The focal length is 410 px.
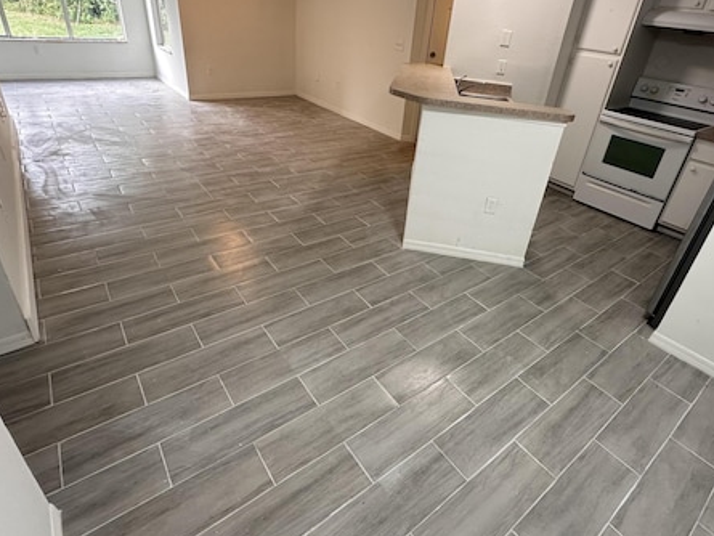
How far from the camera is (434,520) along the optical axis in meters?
1.48

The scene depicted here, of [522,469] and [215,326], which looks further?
[215,326]

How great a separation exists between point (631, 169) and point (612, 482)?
2768mm

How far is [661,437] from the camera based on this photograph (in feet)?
5.81

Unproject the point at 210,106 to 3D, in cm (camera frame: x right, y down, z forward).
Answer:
(-207, -234, 576)

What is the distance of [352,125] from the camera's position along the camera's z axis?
5454 millimetres

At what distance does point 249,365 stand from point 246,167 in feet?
8.22

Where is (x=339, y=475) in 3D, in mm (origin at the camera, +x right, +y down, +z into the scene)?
(-55, 739, 1585)

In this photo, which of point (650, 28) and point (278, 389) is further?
point (650, 28)

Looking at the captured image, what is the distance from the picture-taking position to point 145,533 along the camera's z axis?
1418mm

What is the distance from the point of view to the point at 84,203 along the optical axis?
10.4 feet

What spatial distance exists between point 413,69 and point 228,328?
7.60ft

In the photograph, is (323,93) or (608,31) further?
(323,93)

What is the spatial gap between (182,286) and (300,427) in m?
1.16

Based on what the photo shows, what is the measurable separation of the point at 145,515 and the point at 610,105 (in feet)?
13.7

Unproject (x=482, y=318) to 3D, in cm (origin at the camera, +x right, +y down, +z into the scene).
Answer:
(72, 27, 234)

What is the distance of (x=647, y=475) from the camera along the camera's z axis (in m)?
1.63

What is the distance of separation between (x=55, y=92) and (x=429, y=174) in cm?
610

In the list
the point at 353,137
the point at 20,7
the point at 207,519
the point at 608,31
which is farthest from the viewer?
the point at 20,7

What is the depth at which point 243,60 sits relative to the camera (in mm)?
6121

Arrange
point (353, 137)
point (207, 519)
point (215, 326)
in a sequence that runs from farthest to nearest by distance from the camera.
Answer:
point (353, 137)
point (215, 326)
point (207, 519)

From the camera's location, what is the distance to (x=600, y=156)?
3.49m

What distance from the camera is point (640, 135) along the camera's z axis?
10.4 feet
